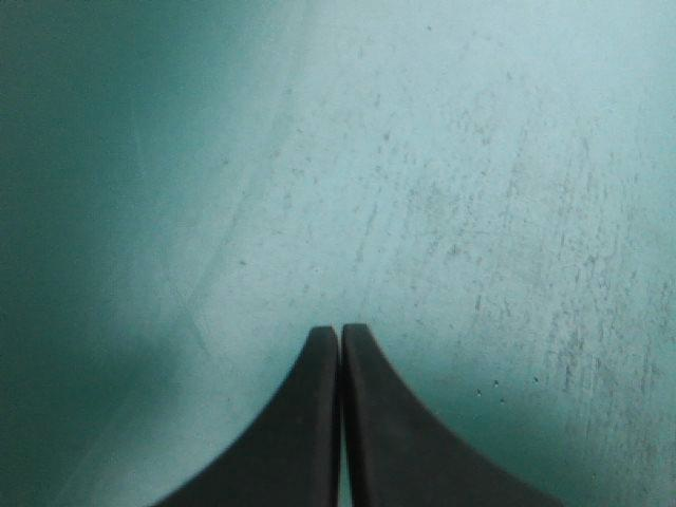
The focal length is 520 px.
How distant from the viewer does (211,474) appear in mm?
66

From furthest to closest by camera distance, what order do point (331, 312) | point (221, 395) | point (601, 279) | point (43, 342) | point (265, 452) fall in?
point (601, 279)
point (331, 312)
point (221, 395)
point (43, 342)
point (265, 452)

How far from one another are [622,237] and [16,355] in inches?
14.46

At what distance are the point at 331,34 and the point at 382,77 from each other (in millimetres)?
39

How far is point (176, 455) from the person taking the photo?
8.86 inches

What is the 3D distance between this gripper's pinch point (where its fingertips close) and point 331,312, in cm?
14.7

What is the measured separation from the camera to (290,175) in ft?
0.890

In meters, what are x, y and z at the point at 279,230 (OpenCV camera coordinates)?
(-0.028, 0.002, 0.263)

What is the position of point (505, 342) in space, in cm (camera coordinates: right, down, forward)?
(10.1, 6.8, 30.9)

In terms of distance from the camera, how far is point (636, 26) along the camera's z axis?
1.393 ft

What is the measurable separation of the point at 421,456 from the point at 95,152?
0.212 metres

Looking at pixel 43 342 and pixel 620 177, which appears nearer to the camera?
pixel 43 342

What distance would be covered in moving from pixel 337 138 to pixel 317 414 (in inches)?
8.69

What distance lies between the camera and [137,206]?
237mm

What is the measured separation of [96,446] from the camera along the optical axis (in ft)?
0.700

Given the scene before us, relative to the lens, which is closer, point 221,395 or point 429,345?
point 221,395

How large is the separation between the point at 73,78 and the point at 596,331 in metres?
0.333

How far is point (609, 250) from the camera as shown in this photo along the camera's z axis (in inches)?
14.23

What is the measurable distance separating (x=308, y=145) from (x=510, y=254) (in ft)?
0.472

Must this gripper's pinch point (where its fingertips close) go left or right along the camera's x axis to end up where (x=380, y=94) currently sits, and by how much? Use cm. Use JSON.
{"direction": "right", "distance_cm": 2.6}

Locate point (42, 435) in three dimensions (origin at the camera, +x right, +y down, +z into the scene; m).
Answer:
(-0.114, 0.082, 0.207)

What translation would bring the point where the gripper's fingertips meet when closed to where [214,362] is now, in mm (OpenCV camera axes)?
(-56, 30, 118)

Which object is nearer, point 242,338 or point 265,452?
point 265,452

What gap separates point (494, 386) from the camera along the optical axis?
0.985ft

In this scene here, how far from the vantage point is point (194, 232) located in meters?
0.245

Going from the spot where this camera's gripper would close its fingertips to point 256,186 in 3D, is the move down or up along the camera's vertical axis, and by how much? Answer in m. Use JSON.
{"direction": "up", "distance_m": 0.052}

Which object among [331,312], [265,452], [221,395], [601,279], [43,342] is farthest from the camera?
[601,279]
